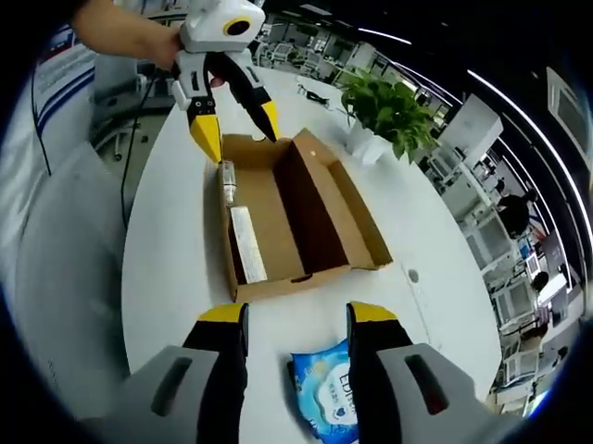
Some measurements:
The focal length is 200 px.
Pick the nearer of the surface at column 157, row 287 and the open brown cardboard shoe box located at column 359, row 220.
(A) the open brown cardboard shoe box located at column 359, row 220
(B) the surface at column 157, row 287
B
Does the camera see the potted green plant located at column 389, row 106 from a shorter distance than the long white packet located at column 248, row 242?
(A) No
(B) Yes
A
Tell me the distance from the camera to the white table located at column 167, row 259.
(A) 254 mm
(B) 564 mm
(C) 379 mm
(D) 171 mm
A
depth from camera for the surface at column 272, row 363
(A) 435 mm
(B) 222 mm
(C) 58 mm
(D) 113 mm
B
